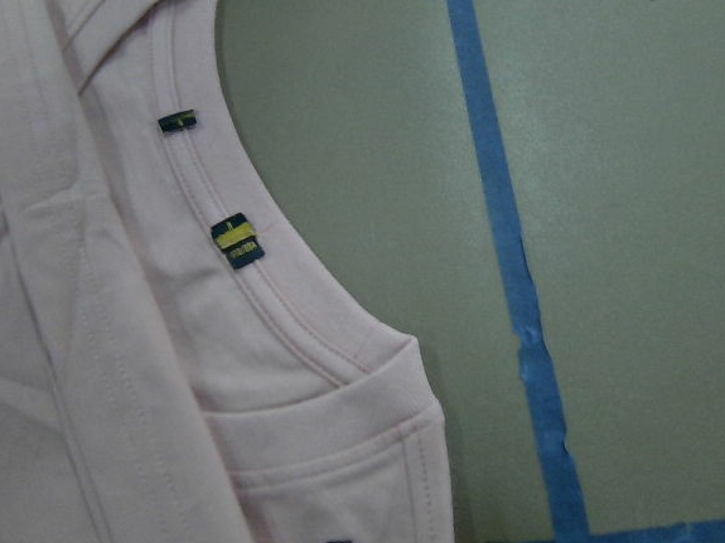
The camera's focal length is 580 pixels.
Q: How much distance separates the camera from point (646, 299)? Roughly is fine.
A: 0.18 m.
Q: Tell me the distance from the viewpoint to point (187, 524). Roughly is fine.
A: 0.16 m.
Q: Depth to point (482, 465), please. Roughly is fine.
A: 0.17 m.
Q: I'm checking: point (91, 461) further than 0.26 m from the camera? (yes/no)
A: No.
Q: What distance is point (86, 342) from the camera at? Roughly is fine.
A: 0.18 m.
